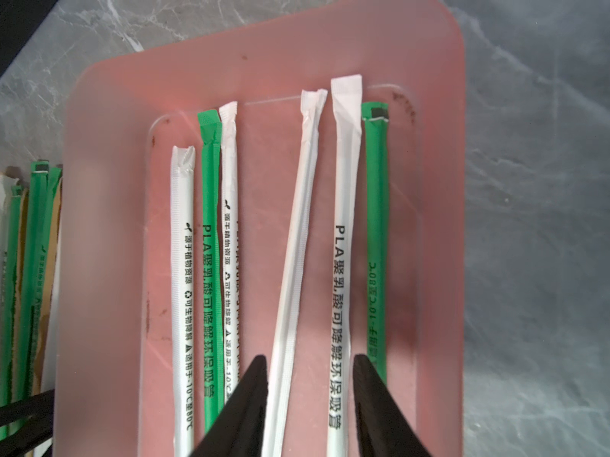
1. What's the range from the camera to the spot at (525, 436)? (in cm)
10.6 centimetres.
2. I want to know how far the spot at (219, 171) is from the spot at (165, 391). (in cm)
13.2 centimetres.
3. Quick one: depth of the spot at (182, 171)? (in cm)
15.5 centimetres.
